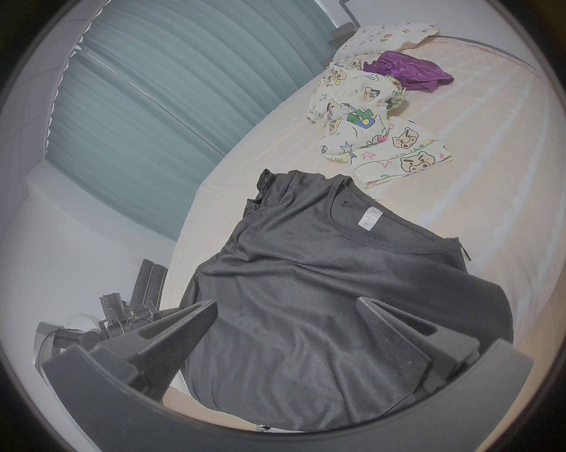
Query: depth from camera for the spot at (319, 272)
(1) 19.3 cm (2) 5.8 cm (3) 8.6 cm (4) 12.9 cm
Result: 1
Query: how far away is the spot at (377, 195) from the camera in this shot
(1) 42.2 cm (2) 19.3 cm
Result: 2
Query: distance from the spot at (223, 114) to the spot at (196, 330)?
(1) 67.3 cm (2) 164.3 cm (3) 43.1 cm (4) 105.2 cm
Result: 2
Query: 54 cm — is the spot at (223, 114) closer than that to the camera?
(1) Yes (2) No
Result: 2
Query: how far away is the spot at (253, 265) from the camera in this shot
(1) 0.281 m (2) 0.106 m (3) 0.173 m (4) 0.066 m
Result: 1
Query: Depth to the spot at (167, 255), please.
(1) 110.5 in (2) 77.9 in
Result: 2
